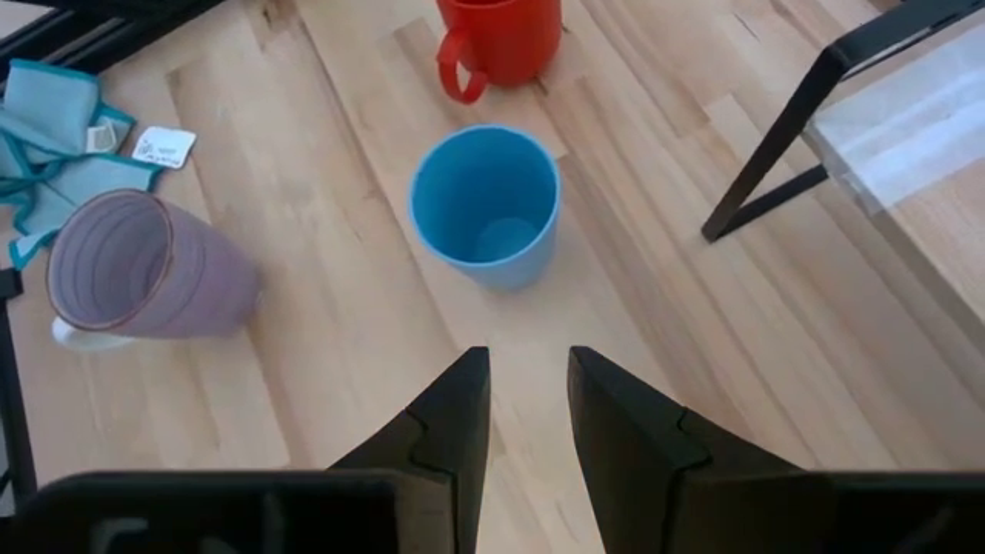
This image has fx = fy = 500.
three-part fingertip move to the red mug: 0.1 inches to the left, 3.4 inches up, 10.3 inches forward.
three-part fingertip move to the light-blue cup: 0.5 inches to the left, 0.2 inches up, 8.5 inches forward.
